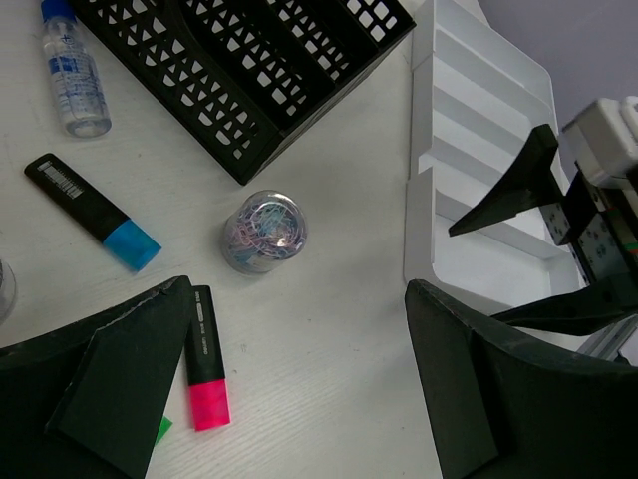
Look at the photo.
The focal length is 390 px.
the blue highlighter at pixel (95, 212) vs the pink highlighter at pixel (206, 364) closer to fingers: the pink highlighter
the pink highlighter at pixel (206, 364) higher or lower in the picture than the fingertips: lower
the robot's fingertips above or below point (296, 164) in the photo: below
